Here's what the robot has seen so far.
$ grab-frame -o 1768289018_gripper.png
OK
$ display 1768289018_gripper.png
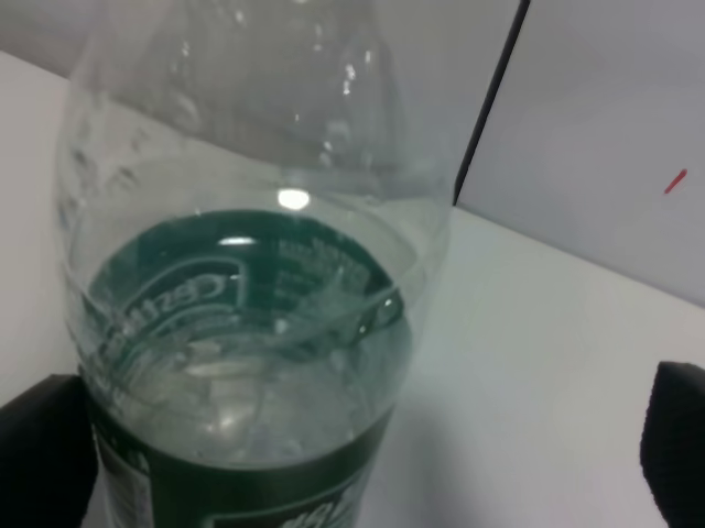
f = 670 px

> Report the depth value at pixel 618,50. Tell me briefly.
Close to 27.1 cm.
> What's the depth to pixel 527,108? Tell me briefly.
Roughly 30.0 cm from the viewpoint.
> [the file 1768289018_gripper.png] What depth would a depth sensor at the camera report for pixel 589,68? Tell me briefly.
Roughly 28.0 cm from the viewpoint.
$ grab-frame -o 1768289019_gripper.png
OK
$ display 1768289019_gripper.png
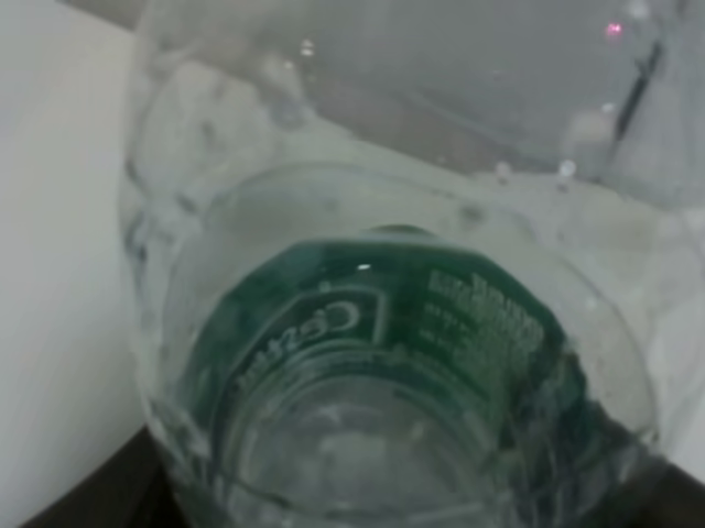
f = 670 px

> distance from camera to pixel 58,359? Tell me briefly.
Looks like 18.4 cm.
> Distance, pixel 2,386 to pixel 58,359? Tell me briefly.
It comes to 1.5 cm.
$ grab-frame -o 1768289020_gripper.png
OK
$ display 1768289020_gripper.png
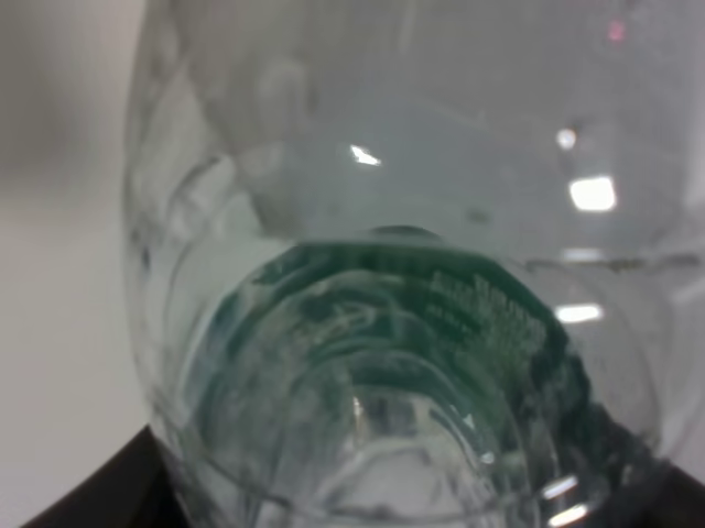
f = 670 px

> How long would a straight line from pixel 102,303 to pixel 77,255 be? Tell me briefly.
My estimate is 2.1 cm.
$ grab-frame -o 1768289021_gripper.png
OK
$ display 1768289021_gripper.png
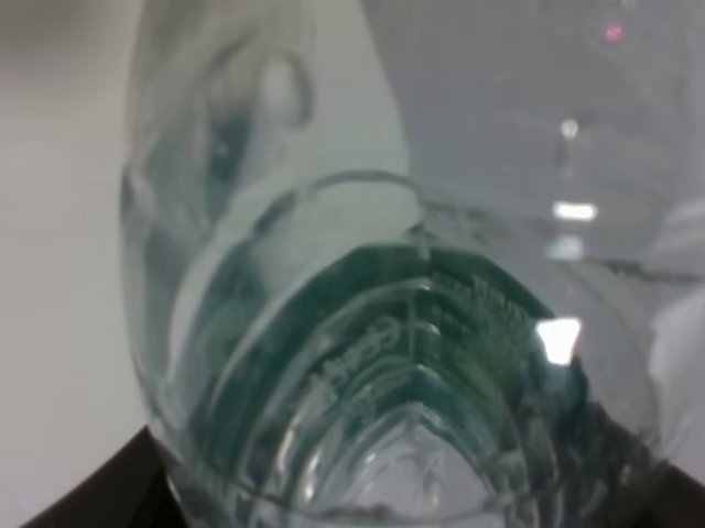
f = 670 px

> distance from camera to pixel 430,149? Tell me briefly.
The camera is 29.2 cm from pixel 430,149.
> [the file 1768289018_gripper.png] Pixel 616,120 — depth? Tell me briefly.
29.0 cm, roughly.
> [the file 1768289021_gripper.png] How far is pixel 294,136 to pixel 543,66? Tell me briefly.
Best guess: 11.4 cm.
